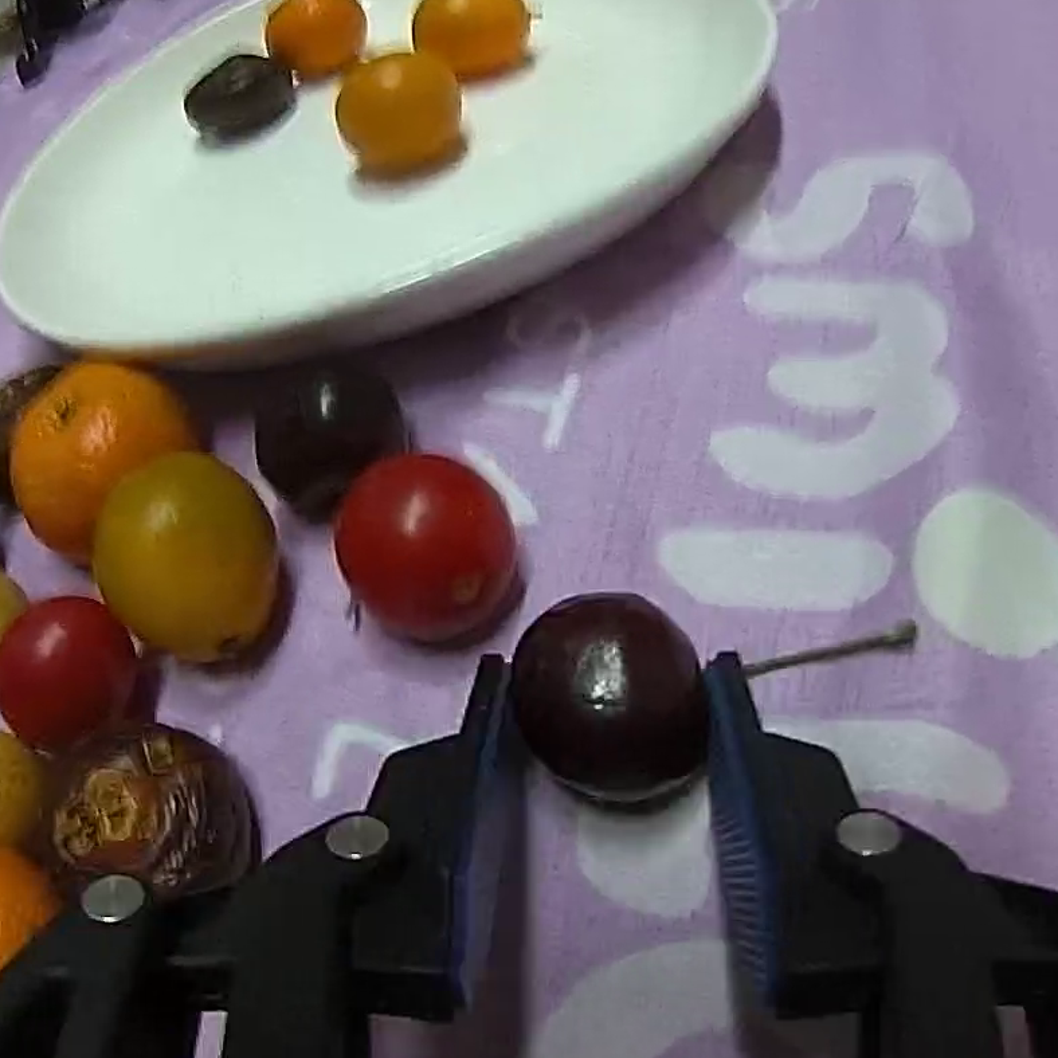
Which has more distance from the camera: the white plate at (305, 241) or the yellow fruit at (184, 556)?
The white plate
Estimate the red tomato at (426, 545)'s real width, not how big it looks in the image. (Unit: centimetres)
~2.9 centimetres
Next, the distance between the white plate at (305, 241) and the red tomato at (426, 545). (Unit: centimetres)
~13.0 centimetres
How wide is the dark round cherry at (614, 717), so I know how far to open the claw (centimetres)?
~2.7 centimetres
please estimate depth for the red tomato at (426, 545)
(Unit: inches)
~4.9 inches
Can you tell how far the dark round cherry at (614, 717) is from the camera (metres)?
~0.107 metres
